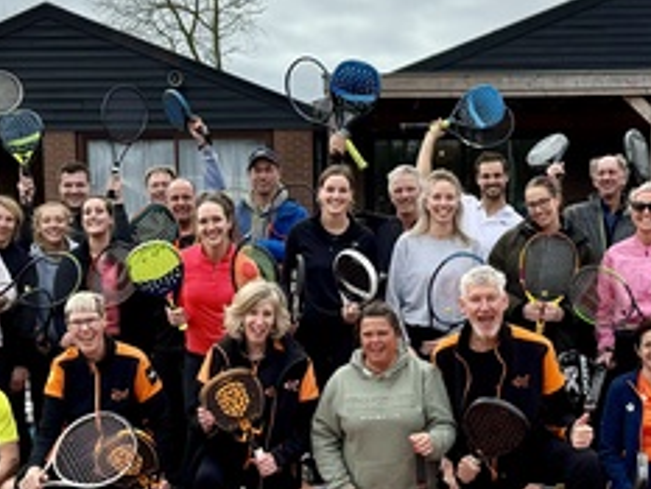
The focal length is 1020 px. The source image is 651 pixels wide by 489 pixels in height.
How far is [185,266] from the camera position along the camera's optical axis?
571cm

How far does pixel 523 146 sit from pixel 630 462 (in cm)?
1190

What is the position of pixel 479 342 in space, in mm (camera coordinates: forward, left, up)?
(4872, -740, -471)

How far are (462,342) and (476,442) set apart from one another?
1.70ft

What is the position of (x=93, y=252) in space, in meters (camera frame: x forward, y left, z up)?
(6.10, 1.36, -0.05)

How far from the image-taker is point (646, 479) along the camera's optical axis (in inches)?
201

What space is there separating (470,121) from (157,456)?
3308 mm

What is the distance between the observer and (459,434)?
4.93 m

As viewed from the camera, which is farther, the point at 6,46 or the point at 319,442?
the point at 6,46

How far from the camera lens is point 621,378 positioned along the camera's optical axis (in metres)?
5.21

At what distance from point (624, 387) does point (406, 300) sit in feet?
4.16

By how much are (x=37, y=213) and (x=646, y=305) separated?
11.5ft

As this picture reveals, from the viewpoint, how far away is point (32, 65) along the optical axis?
1620 centimetres

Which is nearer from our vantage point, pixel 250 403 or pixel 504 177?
pixel 250 403

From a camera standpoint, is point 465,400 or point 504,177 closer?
point 465,400

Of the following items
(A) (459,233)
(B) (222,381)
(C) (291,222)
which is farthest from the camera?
(C) (291,222)

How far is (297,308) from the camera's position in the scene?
19.3ft

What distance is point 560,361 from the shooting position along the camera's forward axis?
18.0ft

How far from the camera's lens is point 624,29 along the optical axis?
17.5 meters

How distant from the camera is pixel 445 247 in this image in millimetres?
5652

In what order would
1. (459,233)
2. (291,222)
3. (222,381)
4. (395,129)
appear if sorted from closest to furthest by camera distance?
(222,381), (459,233), (291,222), (395,129)

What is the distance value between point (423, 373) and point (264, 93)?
37.2 feet

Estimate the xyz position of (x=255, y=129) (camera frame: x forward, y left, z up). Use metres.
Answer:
(15.89, 1.06, 1.76)
